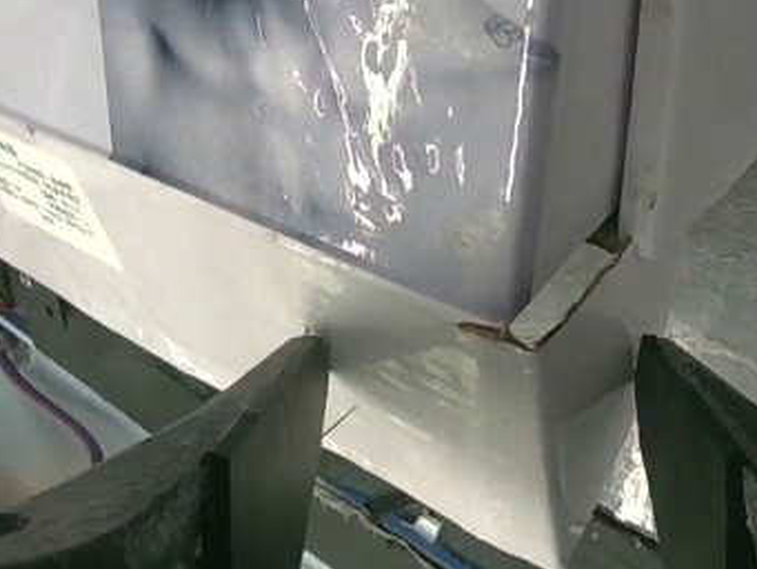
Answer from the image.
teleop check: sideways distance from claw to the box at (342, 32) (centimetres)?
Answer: Left: 1.8 cm
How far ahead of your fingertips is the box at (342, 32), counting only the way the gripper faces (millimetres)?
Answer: Around 15 mm
